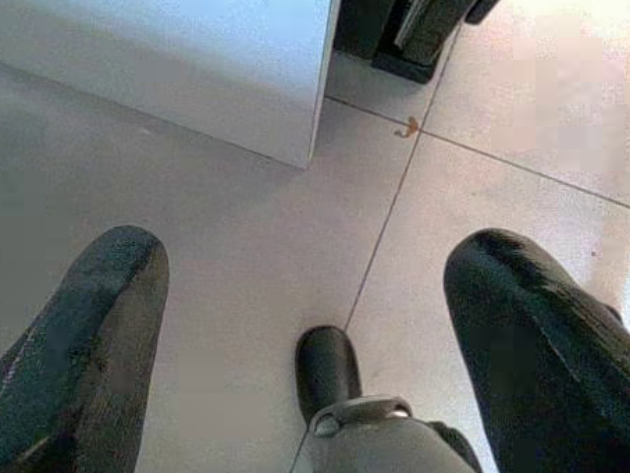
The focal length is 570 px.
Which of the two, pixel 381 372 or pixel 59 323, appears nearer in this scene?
pixel 59 323

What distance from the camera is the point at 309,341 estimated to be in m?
0.625

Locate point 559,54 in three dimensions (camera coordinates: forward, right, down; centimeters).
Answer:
(65.1, 27.1, -20.2)

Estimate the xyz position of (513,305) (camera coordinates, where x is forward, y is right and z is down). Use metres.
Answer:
(0.083, 0.028, 0.010)

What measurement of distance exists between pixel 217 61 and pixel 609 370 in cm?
27.3

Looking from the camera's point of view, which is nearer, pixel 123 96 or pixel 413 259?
pixel 123 96

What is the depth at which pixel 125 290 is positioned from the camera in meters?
0.076

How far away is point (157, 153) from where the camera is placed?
2.067 feet

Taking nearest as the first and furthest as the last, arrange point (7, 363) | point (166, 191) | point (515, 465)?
1. point (7, 363)
2. point (515, 465)
3. point (166, 191)

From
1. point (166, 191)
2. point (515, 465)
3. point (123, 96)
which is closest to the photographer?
point (515, 465)

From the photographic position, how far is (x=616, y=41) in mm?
654

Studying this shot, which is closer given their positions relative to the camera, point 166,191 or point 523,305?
point 523,305

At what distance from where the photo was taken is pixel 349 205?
0.639 meters

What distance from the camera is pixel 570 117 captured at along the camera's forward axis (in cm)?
65.0

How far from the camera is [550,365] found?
0.073m

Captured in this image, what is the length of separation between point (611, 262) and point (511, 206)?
0.415 ft

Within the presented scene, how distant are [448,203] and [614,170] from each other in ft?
0.608

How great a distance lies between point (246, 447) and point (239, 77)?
0.454 metres

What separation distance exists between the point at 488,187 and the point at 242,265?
287 mm

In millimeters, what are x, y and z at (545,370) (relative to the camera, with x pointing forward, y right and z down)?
(74, 29, 17)

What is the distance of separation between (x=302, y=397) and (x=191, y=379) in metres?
0.127

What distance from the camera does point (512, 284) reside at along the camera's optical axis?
0.085m

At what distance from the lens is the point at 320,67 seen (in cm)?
26.5
